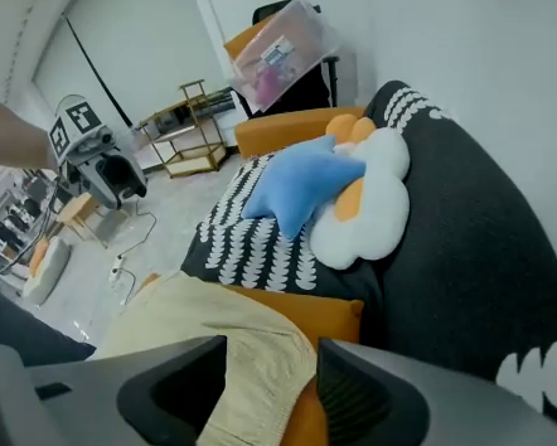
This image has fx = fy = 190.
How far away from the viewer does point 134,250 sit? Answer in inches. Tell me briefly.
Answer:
Along the camera's viewing axis, point 134,250 is 49.8 inches out.
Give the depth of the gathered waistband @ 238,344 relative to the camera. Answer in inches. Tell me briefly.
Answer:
The depth of the gathered waistband @ 238,344 is 8.5 inches.
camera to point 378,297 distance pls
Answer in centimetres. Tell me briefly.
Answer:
Looking through the camera, point 378,297 is about 32.2 centimetres away.
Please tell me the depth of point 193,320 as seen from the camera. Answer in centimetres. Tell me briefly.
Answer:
Point 193,320 lies at roughly 25.1 centimetres from the camera.
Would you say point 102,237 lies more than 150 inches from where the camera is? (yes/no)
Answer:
no
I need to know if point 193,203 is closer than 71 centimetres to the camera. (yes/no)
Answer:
no
